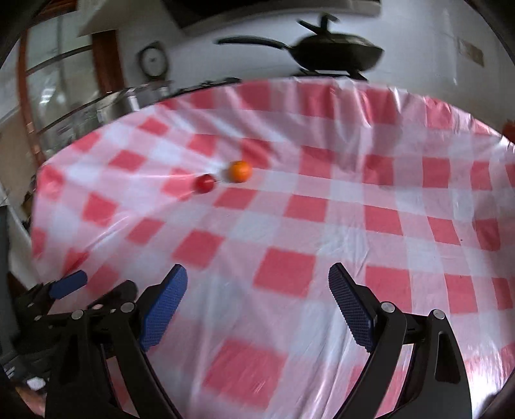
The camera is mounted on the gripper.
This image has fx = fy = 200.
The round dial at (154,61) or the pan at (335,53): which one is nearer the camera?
The pan
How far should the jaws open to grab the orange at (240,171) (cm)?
4.5 cm
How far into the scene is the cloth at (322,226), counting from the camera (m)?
0.247 m
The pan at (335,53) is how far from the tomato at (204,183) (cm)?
45.7 cm
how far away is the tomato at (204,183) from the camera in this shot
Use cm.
33.0 cm
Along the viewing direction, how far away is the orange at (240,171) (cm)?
33.9 cm
